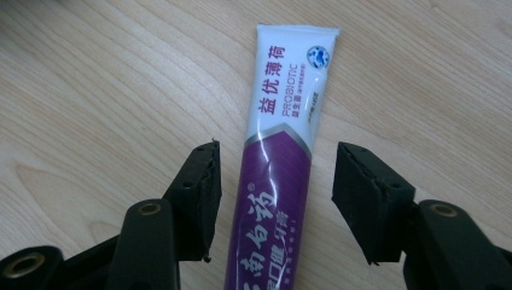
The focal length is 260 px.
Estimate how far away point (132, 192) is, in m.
0.146
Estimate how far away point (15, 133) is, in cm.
15.4
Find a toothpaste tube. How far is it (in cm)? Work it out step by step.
Position in the image: (296, 46)
Edges: (243, 154), (311, 162)
Size in pixels = √((311 − 243)² + (162 − 154)²) = 68 px
Real size ≈ 3.3 cm
Distance = focal length × real size / size in pixels = 260 × 3.3 / 68 = 12.6 cm
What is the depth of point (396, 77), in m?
0.147
